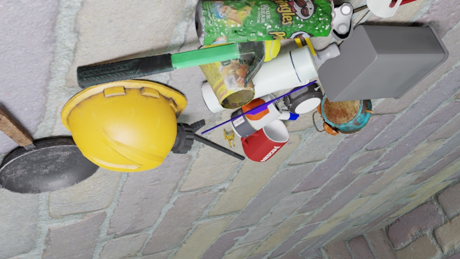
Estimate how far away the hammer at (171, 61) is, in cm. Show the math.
Opposite edges: (77, 67), (262, 61)
Physical size across the line of sight ≈ 31.5 cm
Size in pixels = sqrt((262 - 77)^2 + (67 - 61)^2) = 185 px
Focal length ≈ 480 px
Depth = focal length * physical size / size in pixels = 480 * 31.5 / 185 = 81.7 cm
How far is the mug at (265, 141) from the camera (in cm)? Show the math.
Opposite edges: (244, 153), (288, 131)
Physical size across the line of sight ≈ 12.5 cm
Size in pixels = sqrt((288 - 244)^2 + (153 - 131)^2) = 49 px
Depth = focal length * physical size / size in pixels = 480 * 12.5 / 49 = 122.4 cm
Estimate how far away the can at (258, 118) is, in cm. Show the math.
Opposite edges: (232, 128), (276, 102)
Physical size across the line of sight ≈ 12.1 cm
Size in pixels = sqrt((276 - 232)^2 + (128 - 102)^2) = 51 px
Depth = focal length * physical size / size in pixels = 480 * 12.1 / 51 = 113.9 cm
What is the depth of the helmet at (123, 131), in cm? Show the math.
Opposite edges: (61, 112), (182, 112)
Physical size across the line of sight ≈ 23.6 cm
Size in pixels = 182 - 61 = 121 px
Depth = focal length * physical size / size in pixels = 480 * 23.6 / 121 = 93.6 cm
